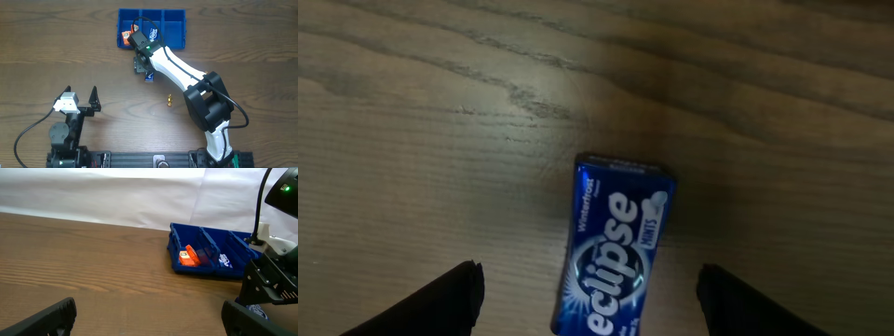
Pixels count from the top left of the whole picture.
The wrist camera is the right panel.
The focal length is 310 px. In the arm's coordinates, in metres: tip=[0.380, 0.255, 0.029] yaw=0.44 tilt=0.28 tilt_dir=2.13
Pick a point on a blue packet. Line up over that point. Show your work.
Blue packet: pixel (619, 244)
Going straight down, the gripper lands at: (597, 244)
Error right in the image ≈ 0.008 m
Error up in the image ≈ 0.001 m
Image right, in the arm's axes = (cos(yaw), sin(yaw)) = (cos(0.44), sin(0.44)) = (0.905, 0.426)
Image up, in the arm's axes = (-sin(yaw), cos(yaw)) = (-0.426, 0.905)
Move = error right * image right + error up * image up = 0.008 * (0.905, 0.426) + 0.001 * (-0.426, 0.905) = (0.007, 0.004) m
Goal = tip + move = (0.380, 0.255) + (0.007, 0.004) = (0.387, 0.259) m
Distance to move = sqrt(0.007^2 + 0.004^2) = 0.008 m
Lined up before the move (within 0.02 m)? 0.008 < 0.02, so yes
